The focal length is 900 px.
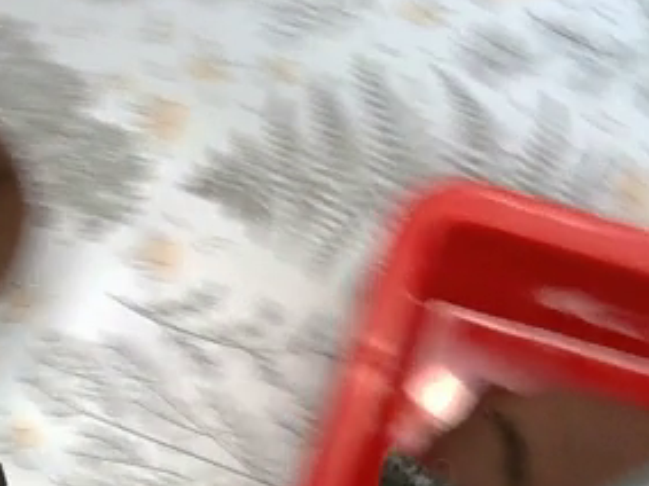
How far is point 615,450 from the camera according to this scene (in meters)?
0.300

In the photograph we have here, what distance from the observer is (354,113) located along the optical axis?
14.59 inches

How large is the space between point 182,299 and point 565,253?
0.150 meters

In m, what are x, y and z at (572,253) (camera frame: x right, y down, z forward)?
(0.070, 0.004, 0.270)

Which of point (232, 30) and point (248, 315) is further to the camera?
point (232, 30)

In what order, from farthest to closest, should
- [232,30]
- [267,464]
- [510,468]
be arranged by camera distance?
1. [232,30]
2. [267,464]
3. [510,468]

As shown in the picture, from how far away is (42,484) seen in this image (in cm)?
33.5

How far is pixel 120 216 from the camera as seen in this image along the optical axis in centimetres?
36.5

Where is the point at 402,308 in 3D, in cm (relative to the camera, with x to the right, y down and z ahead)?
(2.2, 1.9, 26.7)

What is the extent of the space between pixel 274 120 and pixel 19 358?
0.462 ft

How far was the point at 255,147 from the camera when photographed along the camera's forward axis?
369mm

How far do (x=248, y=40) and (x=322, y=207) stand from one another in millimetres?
79

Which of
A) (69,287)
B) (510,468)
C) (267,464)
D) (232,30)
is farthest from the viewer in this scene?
(232,30)

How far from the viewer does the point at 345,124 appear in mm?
369

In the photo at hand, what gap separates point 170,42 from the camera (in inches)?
15.17

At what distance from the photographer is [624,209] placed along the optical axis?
35.3 centimetres

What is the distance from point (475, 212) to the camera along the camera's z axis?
0.272m

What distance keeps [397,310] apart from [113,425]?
136mm

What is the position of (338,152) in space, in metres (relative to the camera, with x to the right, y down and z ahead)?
(0.004, -0.035, 0.366)

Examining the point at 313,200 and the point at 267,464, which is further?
the point at 313,200

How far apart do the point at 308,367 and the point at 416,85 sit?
0.392ft

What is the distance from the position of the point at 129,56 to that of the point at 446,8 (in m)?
0.130
